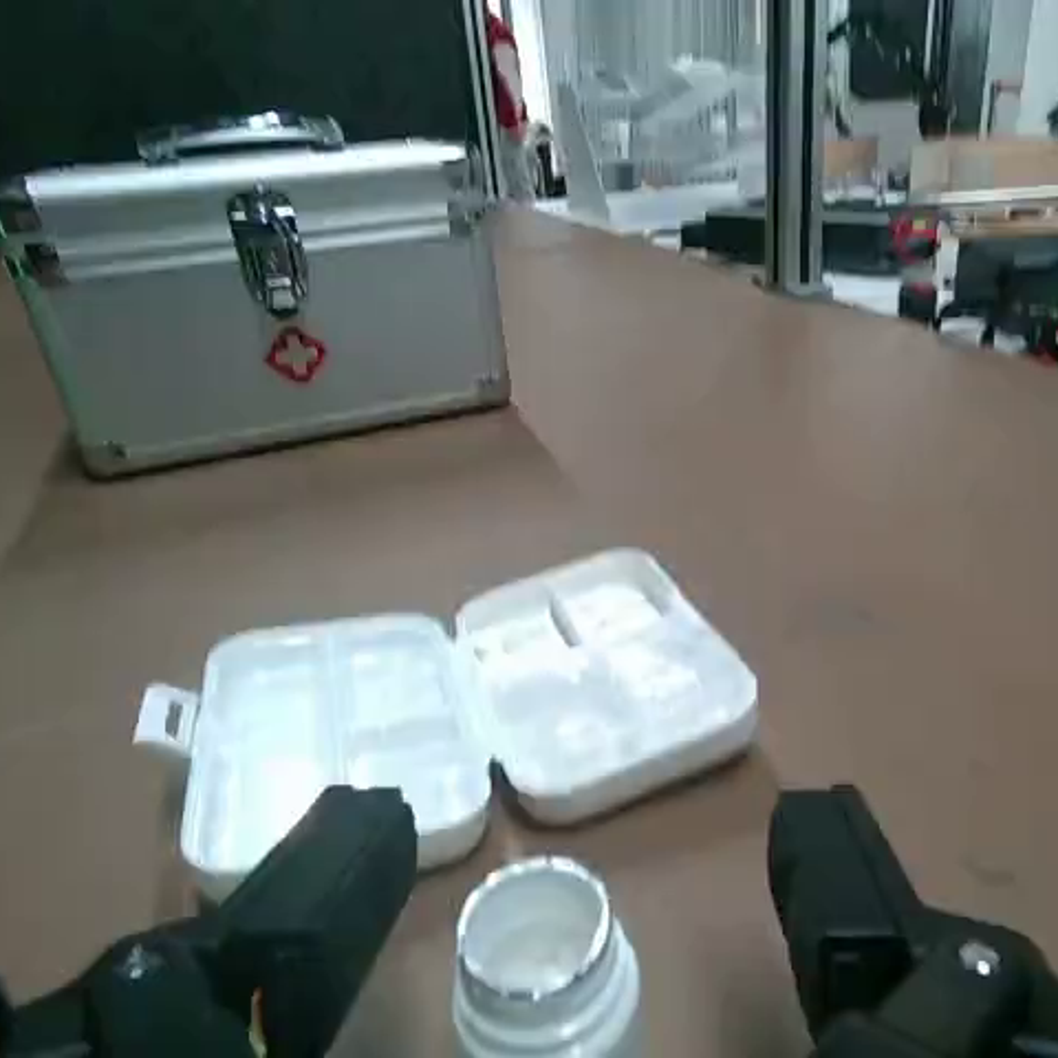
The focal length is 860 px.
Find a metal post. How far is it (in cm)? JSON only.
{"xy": [796, 142], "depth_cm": 74.7}
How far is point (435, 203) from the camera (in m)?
0.485
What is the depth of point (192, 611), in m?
0.350
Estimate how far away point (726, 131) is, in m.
1.429
